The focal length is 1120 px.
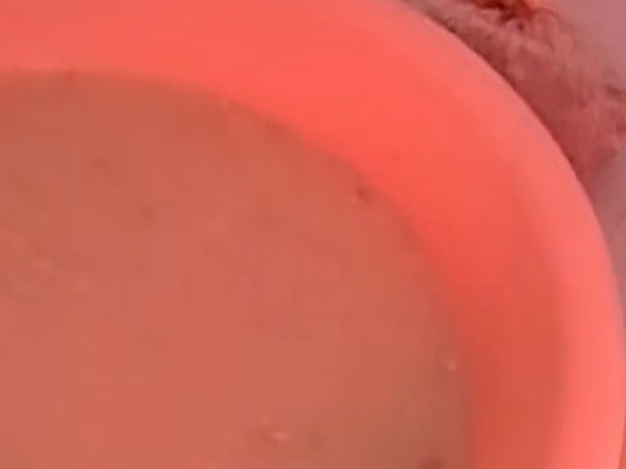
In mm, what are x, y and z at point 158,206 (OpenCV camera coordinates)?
(-63, -11, 473)

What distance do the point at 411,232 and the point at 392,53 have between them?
0.074m

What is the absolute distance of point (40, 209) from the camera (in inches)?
18.28

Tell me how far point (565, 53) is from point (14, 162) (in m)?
0.303

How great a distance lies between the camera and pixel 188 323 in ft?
1.455

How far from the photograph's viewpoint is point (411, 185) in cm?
47.1

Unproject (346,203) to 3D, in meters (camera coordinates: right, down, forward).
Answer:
(0.015, -0.013, 0.485)

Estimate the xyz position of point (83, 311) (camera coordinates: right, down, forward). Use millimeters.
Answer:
(-87, 30, 438)

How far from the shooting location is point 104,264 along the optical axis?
45.2 cm

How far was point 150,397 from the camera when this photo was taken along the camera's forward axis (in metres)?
0.422

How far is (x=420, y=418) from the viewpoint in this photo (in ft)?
1.369

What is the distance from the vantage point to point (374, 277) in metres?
0.466

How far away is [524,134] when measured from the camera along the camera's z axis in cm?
42.7

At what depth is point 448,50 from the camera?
1.452 feet

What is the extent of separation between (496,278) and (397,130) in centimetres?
7.7
